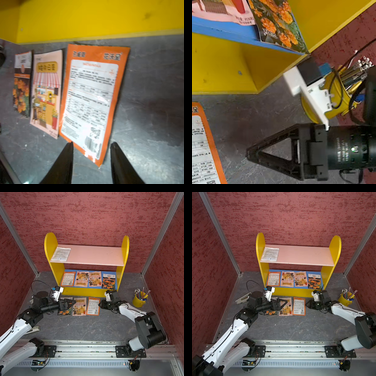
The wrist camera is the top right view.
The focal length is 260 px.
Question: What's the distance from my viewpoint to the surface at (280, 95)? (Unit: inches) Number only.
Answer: 23.4

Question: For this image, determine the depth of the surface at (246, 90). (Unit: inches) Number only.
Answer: 19.7

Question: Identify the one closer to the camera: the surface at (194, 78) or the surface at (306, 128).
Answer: surface at (306, 128)

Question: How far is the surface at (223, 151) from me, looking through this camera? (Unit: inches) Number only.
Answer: 15.8

